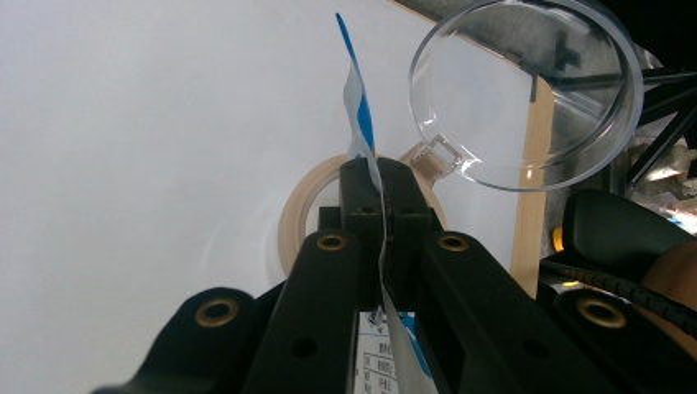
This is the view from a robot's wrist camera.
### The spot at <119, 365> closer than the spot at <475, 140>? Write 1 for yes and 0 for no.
1

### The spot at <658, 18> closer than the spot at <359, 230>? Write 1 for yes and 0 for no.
0

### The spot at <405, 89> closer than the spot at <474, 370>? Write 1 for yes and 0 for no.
0

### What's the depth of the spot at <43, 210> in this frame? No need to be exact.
About 8 in

